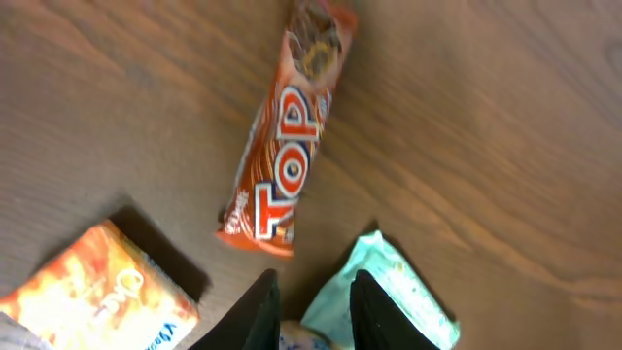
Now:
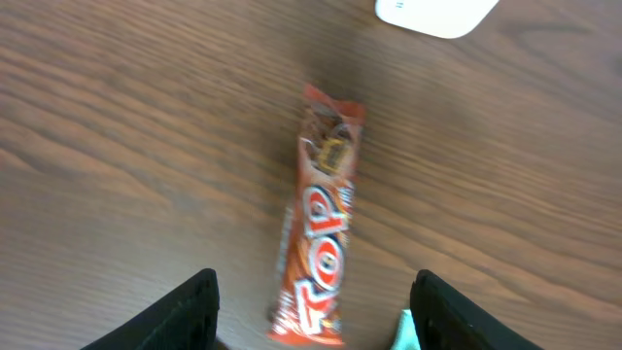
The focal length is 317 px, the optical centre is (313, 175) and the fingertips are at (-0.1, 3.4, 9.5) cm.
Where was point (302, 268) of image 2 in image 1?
[265, 170]
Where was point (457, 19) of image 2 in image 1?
out of view
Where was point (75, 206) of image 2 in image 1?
out of view
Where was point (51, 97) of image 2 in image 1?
out of view
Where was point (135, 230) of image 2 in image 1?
[77, 96]
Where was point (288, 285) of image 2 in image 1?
[246, 185]
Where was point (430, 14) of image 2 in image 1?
out of view
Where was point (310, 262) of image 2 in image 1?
[275, 166]
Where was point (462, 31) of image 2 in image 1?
out of view
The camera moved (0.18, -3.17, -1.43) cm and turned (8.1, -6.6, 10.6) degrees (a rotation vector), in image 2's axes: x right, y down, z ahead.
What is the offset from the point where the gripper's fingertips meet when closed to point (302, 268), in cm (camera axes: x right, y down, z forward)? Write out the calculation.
In image 1: (265, 170)
Lens distortion: small
Corrected for the turn = (265, 170) rotated by (-8.1, 6.6, -10.6) degrees = (305, 220)
Parallax in y = 220 − 268 = -48 px
Pixels from centre = 220 − 175 = 45 px
Depth = (focal length × move down − pixels from centre × move ahead) / parallax = (317 × (-3.17) − 45 × (-1.43)) / (-48) = (-1004.89 − (-64.35)) / (-48) = -940.54 / (-48) = 19.6 cm
Right of the camera = (x − centre x) × depth / focal length = (302 − 313) × 19.6 / 317 = -0.7 cm
Down from the camera = (y − centre y) × depth / focal length = (268 − 175) × 19.6 / 317 = 5.8 cm
From the fingertips = (right, down, depth) − fingertips = (-0.7, 5.8, 19.6) − (-0.1, 3.4, 9.5) = (-0.6, 2.4, 10.1) cm
Would closing now pinch that exact spot? no
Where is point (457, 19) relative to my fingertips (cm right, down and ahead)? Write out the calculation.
In image 1: out of view, so can't triangulate
Estimated depth ≈ 25.2 cm
Right of the camera ≈ 11.6 cm
Down from the camera ≈ -12.5 cm
From the fingertips = (right, down, depth) − fingertips = (11.6, -12.5, 25.2) − (-0.1, 3.4, 9.5) = (11.7, -15.9, 15.7) cm
Would closing now pinch that exact spot? no
